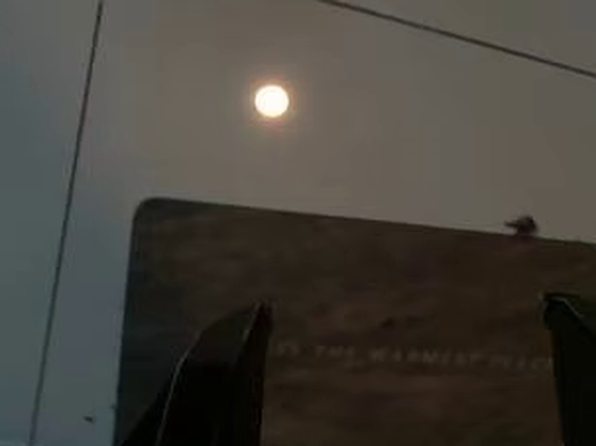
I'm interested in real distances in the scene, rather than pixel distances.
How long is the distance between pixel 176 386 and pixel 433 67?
587 millimetres

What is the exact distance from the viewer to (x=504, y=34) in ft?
2.065

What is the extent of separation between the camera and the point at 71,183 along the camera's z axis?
2.223 ft

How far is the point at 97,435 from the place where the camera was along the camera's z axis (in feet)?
2.793

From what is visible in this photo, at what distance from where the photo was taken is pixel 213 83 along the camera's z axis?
0.631 metres

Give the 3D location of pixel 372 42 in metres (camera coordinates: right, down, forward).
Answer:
(0.059, -0.142, 0.621)

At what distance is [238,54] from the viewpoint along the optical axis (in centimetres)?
61.8

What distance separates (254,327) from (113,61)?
1.784 ft

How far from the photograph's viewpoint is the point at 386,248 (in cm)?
74.6

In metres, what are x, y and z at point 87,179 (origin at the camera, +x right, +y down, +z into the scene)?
(-0.174, -0.037, 0.676)

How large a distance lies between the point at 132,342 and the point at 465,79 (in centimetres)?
40.1

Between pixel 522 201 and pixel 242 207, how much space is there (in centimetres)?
26.0

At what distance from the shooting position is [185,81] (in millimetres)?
628

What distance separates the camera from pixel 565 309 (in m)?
0.106

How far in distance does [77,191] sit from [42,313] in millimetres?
147

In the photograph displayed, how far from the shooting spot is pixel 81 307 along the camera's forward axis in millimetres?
760

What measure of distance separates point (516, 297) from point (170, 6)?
44.5 centimetres

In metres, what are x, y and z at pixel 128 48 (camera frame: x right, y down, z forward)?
(-0.126, -0.132, 0.607)
